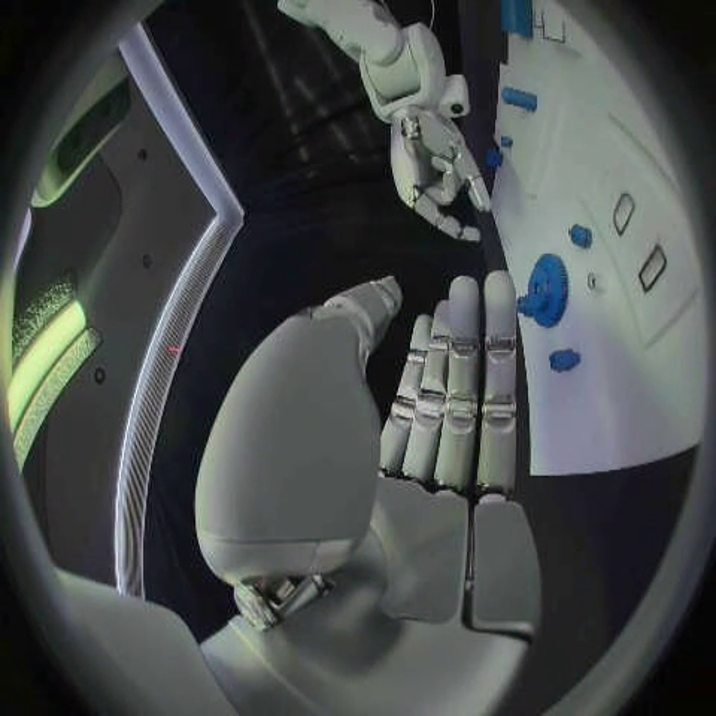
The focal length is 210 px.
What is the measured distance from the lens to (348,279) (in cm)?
86.2

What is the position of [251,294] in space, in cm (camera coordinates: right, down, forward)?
(-66.0, -30.1, 106.5)

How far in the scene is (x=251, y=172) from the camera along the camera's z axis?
1264 millimetres

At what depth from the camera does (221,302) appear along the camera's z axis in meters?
1.16

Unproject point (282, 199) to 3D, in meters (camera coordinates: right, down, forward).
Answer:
(-0.641, -1.020, 1.350)

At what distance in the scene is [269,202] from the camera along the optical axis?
1399 millimetres

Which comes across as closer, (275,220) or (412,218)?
(412,218)

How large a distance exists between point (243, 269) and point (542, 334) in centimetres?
152.4

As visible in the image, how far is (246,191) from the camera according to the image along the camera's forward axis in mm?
1382

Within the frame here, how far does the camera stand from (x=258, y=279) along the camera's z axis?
3.576ft

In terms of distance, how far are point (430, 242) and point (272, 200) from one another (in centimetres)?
136.0

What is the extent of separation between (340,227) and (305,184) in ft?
1.93

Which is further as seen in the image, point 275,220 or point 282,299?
point 275,220

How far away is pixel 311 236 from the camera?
1.06m

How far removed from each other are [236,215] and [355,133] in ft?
4.01

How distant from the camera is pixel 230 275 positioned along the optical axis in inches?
48.82

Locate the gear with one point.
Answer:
(545,288)

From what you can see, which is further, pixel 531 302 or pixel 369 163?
pixel 369 163
